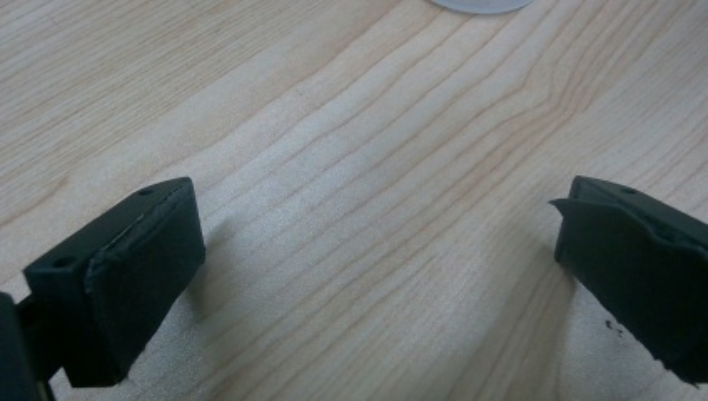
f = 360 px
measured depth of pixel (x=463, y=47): 12.3 cm
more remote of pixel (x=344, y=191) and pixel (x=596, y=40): Pixel (x=596, y=40)
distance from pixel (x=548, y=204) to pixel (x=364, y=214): 5.2 cm
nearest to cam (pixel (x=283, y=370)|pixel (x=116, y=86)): Pixel (x=283, y=370)
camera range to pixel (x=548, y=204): 10.2 cm
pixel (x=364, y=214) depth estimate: 10.0 cm
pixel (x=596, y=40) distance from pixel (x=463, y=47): 4.7 cm
